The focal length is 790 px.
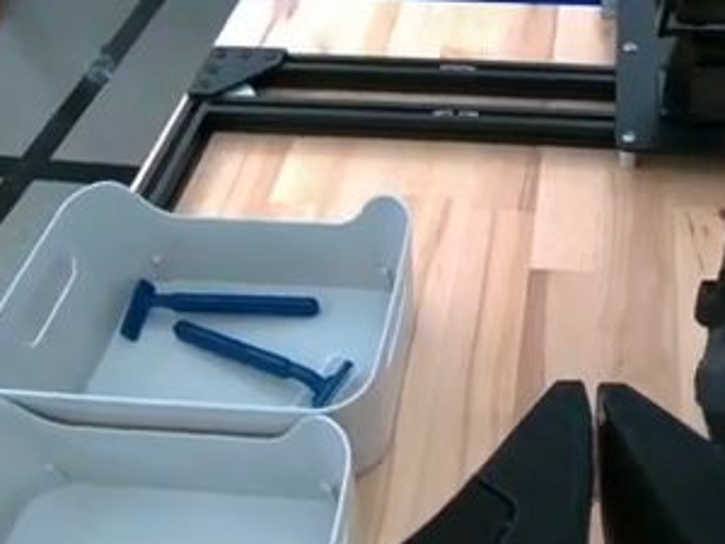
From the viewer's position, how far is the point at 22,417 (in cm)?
39.5

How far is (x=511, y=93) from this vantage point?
0.589m

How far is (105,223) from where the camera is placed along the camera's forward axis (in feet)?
1.579

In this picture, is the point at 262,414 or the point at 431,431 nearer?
the point at 262,414

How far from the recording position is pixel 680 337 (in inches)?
17.03

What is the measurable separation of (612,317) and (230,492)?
23.2 centimetres

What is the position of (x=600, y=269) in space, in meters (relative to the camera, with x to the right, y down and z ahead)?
(0.150, -0.002, 0.475)

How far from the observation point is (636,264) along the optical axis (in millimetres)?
473

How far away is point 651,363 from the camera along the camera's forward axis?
16.70 inches

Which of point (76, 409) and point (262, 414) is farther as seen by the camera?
point (76, 409)

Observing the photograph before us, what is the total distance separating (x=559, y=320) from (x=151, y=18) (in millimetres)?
2143

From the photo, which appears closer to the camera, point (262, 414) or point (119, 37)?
point (262, 414)

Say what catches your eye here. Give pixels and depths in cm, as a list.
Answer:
- end bin (204, 310): 49.4 cm

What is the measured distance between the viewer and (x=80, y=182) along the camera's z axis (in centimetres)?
192.0

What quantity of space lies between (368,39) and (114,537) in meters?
0.431

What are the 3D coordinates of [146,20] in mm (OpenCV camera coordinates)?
(-580, -696, 2341)

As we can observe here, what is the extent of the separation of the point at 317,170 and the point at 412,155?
2.65 inches

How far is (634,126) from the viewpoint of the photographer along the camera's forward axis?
0.525 meters
